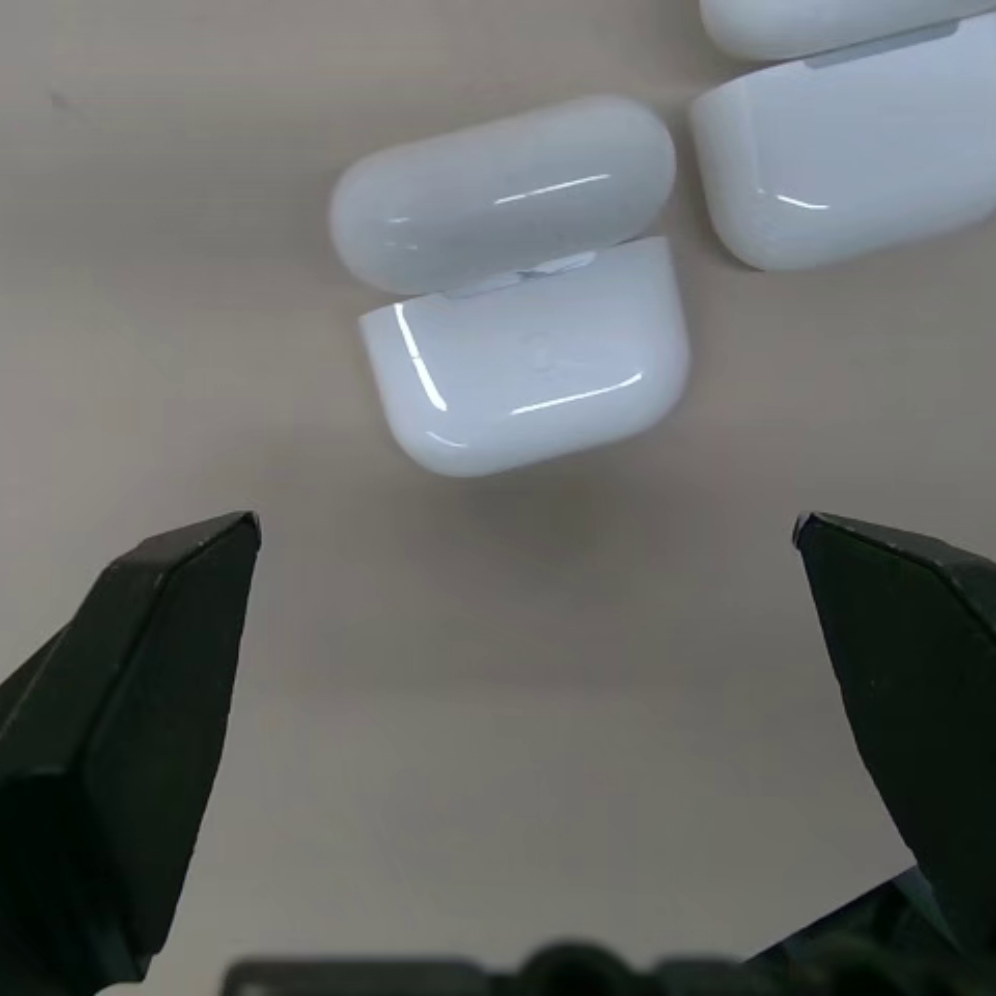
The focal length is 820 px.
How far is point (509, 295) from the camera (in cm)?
11.9
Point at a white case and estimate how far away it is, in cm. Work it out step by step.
Pixel: (540, 347)
Opposite edges: (486, 126), (570, 452)
Apparent size = sqrt((570 - 486)^2 + (452 - 126)^2) = 337 px
Physical size: about 4.8 cm
Depth = focal length * physical size / apparent size = 820 * 4.8 / 337 = 11.7 cm
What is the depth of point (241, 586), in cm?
9.2
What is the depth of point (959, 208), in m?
0.115
